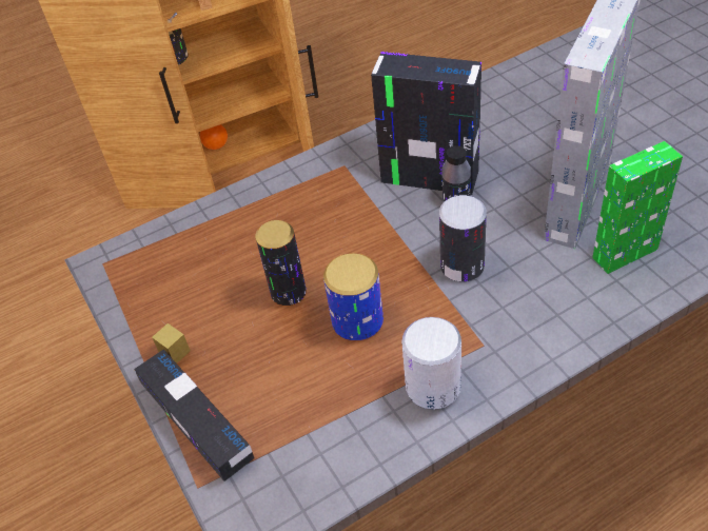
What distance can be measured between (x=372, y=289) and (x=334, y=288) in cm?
5.0

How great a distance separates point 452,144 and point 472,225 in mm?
192

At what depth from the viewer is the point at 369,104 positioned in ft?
8.642

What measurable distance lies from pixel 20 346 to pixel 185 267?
3.325 ft

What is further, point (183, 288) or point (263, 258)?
point (183, 288)

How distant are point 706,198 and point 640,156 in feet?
0.865

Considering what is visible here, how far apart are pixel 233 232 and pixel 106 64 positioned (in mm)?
905

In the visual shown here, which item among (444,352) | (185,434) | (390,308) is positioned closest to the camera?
(444,352)

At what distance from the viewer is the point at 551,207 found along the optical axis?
1221 mm

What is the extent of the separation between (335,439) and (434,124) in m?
0.497

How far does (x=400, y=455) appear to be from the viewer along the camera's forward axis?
1.063 m

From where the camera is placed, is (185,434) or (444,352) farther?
(185,434)

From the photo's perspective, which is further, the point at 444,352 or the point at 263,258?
the point at 263,258

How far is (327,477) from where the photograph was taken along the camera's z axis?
1.053m

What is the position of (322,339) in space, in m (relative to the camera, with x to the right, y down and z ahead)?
(-0.044, 0.105, 1.194)

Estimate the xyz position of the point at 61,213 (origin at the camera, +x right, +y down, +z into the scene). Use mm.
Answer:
(-831, -148, 2432)

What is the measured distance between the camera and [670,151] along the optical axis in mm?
1113

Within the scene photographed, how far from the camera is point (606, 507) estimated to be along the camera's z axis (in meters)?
1.701

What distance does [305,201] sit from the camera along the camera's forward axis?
138.2 cm

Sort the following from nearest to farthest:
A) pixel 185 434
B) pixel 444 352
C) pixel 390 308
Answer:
1. pixel 444 352
2. pixel 185 434
3. pixel 390 308

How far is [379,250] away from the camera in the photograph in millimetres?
1296

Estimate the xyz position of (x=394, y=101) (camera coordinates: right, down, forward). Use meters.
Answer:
(0.061, -0.246, 1.258)

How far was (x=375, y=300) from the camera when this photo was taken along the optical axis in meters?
1.140
